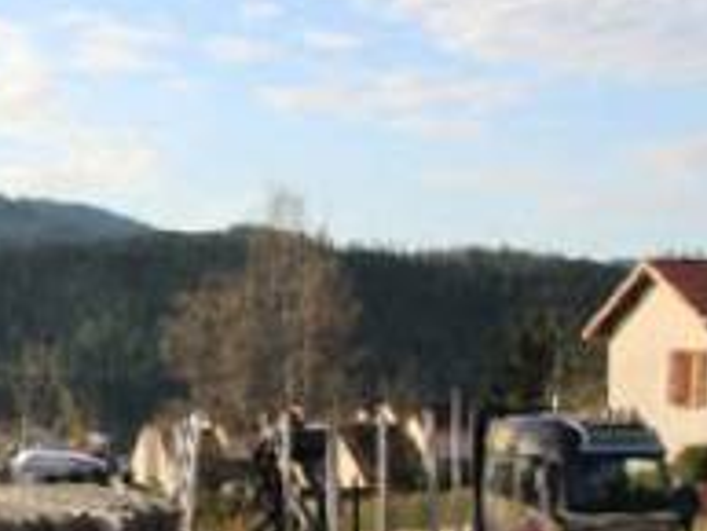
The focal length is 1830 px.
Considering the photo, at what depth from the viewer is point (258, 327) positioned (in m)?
67.6

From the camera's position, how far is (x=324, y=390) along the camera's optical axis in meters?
65.6

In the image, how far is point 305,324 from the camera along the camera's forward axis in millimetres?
65673

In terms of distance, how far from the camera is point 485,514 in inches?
993

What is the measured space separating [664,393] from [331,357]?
83.1ft

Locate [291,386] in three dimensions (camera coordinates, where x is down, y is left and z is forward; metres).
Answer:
(4.14, 2.13, 62.70)

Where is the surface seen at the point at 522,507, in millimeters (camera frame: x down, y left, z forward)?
(3206, -2202, 24552)

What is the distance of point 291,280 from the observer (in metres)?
69.0

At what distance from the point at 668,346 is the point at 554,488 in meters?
19.3

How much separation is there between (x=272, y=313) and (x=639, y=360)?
26.1 metres

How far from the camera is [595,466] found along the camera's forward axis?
24.2m

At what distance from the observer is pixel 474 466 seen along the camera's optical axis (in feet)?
83.4

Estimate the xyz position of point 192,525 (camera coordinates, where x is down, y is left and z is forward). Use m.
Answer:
(4.78, 2.94, 33.34)

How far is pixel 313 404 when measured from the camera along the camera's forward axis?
212ft

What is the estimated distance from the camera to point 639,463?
962 inches
